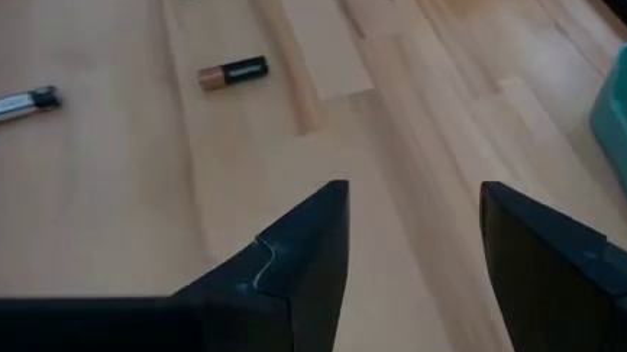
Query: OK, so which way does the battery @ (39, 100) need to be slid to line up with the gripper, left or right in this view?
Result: Right.
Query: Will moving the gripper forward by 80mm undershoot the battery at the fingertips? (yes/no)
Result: Yes.
